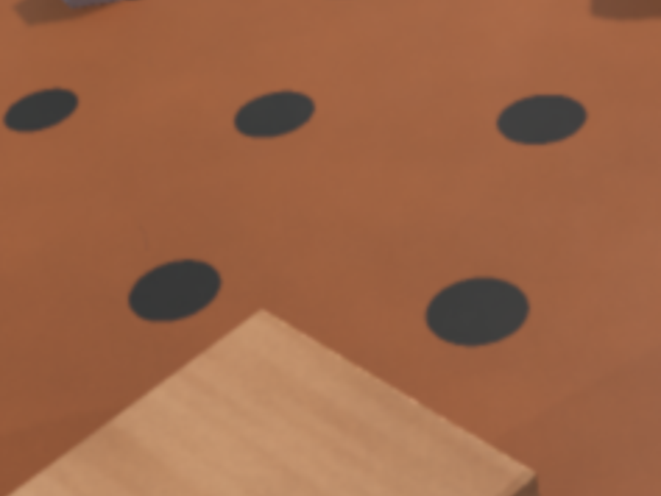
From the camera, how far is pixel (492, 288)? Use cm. 20.7
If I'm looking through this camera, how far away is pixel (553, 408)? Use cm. 18.6
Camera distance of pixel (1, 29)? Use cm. 30.2
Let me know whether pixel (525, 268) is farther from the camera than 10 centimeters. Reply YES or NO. YES.
